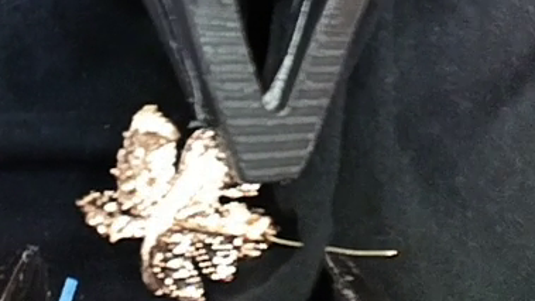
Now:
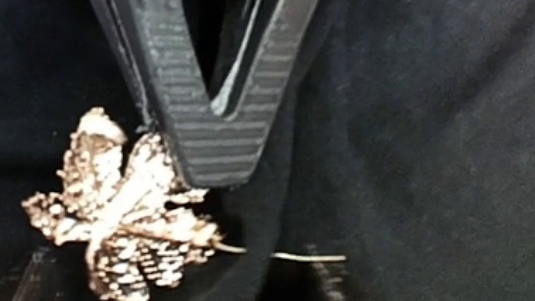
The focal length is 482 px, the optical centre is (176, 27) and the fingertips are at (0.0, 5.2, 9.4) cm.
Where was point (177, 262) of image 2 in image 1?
[231, 256]
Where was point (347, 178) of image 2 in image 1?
[394, 172]
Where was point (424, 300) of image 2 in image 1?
[466, 295]
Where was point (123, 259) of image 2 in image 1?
[177, 254]
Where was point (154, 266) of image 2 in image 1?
[208, 260]
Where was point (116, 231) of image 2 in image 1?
[170, 226]
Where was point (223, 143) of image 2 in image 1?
[276, 138]
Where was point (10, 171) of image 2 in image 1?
[61, 164]
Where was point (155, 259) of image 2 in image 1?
[210, 253]
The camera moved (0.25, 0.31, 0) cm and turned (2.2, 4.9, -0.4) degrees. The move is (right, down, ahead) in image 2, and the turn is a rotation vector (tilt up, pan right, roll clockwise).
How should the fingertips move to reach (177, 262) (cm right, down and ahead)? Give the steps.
Match in image 1: (231, 256)
Lens distortion: noticeable, but triangulation still works here
Without the rotation = (231, 256) rotated by (-2.2, -4.9, 0.4) degrees = (189, 278)
Disparity in y = 278 - 262 = 16 px
Pixels from centre = 278 - 27 = 251 px
Depth = (focal length · move down - pixels from centre · move ahead) / disparity = (482 · 0.31 - 251 · 0) / 16 = (149.42 - 0) / 16 = 149.42 / 16 = 9.3 cm
Right of the camera ≈ 0.0 cm
Down from the camera ≈ 4.9 cm
Offset = (right, down, depth) - fingertips = (0.0, 4.9, 9.3) - (0.0, 5.2, 9.4) = (0.0, -0.3, -0.1) cm
Would the fingertips close on that exact spot? yes
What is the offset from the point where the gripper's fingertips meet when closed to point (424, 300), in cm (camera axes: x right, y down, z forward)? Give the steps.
Match in image 1: (466, 295)
Lens distortion: too large to triangulate
Estimated depth ≈ 9.1 cm
Right of the camera ≈ 5.9 cm
Down from the camera ≈ 6.4 cm
Offset = (right, down, depth) - fingertips = (5.9, 6.4, 9.1) - (0.0, 5.2, 9.4) = (5.9, 1.2, -0.3) cm
Would the fingertips close on that exact spot? no
